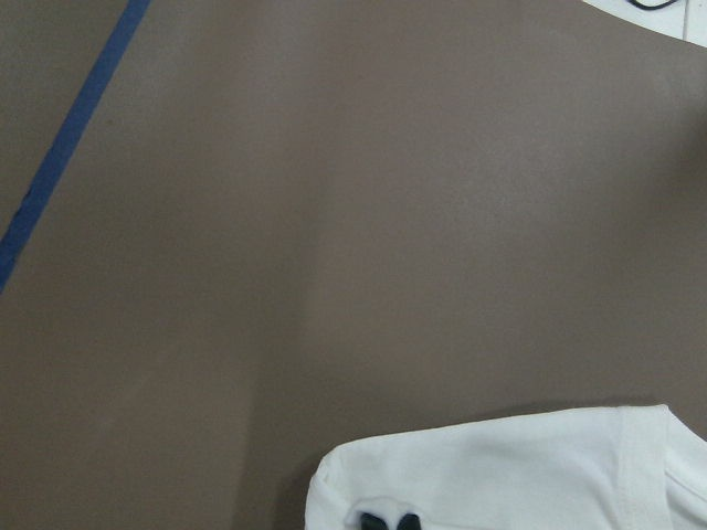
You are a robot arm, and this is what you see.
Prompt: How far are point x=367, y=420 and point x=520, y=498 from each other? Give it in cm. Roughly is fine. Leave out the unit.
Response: 8

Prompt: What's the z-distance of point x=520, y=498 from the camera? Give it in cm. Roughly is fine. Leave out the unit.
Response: 23

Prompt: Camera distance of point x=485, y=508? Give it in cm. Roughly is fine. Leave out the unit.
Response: 23

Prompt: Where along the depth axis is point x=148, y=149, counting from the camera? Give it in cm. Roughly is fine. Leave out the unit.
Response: 25

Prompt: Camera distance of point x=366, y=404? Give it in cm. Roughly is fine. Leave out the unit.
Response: 24

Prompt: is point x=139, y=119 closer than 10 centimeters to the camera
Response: nope

